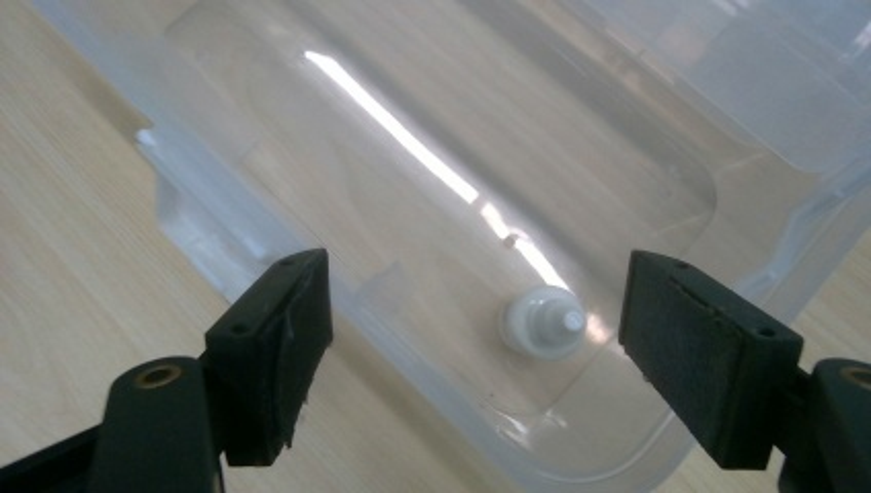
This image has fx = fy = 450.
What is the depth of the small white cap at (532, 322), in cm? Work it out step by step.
Actual size ≈ 4.0 cm
Opposite edges: (504, 322), (584, 322)
Size in pixels = 584 − 504 = 80 px
Distance from the camera = focal length × actual size / size in pixels = 450 × 4.0 / 80 = 22.5 cm
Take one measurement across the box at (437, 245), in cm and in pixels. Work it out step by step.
Actual size ≈ 33.3 cm
Opposite edges: (179, 245), (851, 245)
Size in pixels = 851 − 179 = 672 px
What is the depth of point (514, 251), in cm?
23.9
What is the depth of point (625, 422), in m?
0.223
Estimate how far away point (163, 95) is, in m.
0.257
